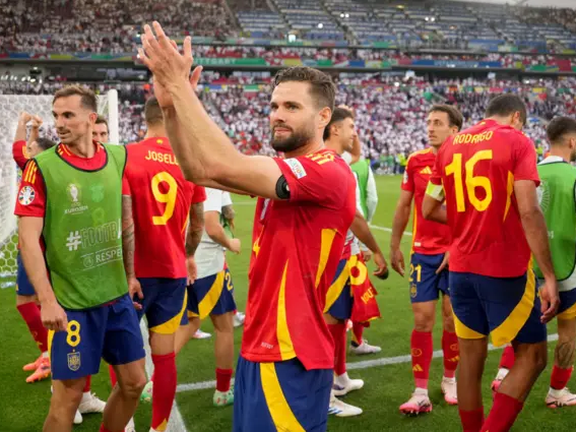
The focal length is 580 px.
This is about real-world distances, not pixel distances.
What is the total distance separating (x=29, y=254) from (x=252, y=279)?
1.27 metres

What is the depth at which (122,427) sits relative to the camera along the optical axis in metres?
3.25

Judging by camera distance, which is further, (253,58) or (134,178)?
(253,58)

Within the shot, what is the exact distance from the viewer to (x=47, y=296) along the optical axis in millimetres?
2817

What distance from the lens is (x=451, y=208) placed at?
3.61 metres

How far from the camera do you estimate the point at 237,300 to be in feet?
26.6

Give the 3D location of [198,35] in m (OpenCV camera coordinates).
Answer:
(-7.82, -15.82, 50.58)

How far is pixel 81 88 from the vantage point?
3.35 metres

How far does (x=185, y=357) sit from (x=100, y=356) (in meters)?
2.64

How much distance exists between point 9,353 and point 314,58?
48.6 metres

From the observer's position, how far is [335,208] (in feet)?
7.31

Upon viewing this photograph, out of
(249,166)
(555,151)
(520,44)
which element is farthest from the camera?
(520,44)

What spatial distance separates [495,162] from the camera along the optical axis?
3315mm

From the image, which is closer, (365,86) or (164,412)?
(164,412)

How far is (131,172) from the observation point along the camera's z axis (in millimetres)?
3659

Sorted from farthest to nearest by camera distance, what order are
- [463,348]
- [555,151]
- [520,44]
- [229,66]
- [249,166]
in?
1. [520,44]
2. [229,66]
3. [555,151]
4. [463,348]
5. [249,166]

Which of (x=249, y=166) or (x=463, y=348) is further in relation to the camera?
(x=463, y=348)

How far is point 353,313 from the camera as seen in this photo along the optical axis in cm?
444

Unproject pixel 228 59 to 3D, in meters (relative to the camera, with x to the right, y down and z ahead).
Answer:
(-5.04, -13.14, 48.60)

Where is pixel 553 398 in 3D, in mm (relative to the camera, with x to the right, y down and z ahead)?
(2002, 1381, 4414)

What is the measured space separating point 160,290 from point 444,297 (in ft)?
7.78

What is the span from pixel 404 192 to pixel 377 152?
3410 centimetres

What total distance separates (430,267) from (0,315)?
5.34 metres
